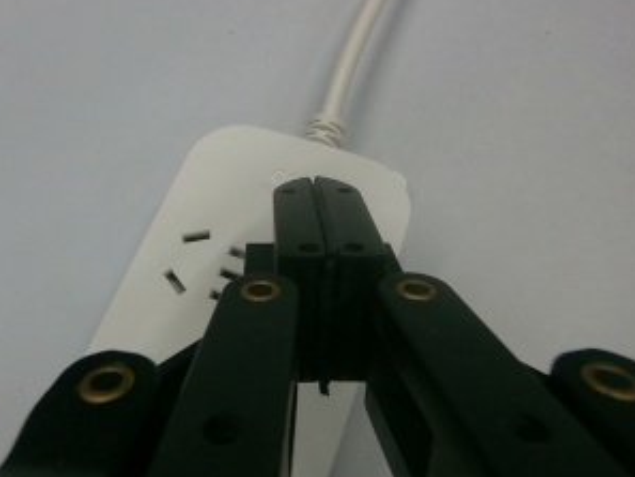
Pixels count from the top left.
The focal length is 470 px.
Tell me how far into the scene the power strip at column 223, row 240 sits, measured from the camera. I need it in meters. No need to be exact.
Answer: 0.13 meters
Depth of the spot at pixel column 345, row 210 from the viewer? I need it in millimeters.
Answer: 100 millimeters
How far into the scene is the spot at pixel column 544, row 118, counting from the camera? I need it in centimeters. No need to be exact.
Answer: 18 centimeters
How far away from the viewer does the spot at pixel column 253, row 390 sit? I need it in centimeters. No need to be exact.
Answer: 6 centimeters
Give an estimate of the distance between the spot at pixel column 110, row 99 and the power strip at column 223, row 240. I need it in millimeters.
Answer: 103 millimeters
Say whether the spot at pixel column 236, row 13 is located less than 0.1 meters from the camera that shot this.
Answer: No
